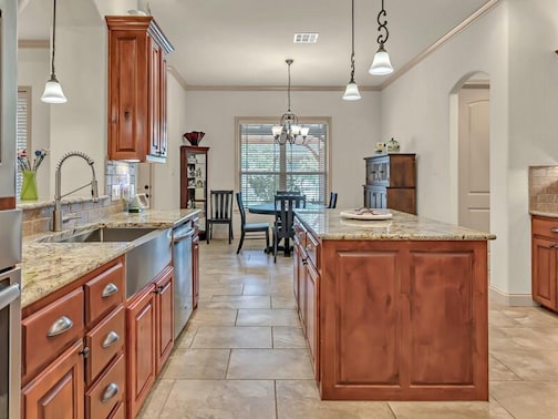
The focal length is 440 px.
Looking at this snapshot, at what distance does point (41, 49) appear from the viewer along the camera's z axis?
5.54m

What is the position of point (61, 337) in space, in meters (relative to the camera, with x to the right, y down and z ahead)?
(-0.62, 0.36, 1.22)

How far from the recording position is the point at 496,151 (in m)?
4.23

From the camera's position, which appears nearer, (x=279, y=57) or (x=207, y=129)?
(x=279, y=57)

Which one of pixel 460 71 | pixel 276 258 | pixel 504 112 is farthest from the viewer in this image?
pixel 276 258

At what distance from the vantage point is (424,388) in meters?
2.24

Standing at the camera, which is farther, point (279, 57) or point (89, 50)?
point (279, 57)

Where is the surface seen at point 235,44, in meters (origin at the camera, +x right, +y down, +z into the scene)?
(-0.58, -2.19, 5.81)

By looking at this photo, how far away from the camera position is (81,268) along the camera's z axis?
1377 mm

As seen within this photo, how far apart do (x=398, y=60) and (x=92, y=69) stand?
4.83 meters

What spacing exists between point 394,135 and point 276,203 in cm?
263

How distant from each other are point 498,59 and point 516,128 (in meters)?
0.72

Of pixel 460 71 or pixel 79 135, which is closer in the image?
pixel 79 135

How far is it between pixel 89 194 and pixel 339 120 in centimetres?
591

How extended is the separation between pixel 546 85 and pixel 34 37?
18.9ft

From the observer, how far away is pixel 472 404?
2.23m

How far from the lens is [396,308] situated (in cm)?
223

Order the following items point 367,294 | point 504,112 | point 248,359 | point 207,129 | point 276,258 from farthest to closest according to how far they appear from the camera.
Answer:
point 207,129, point 276,258, point 504,112, point 248,359, point 367,294

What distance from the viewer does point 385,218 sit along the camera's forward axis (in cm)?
289

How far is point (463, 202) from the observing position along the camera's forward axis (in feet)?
20.7

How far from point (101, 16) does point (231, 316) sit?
8.35 feet

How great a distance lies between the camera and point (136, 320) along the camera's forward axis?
197 cm

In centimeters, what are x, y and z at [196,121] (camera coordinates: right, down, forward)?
(-156, -166, 823)
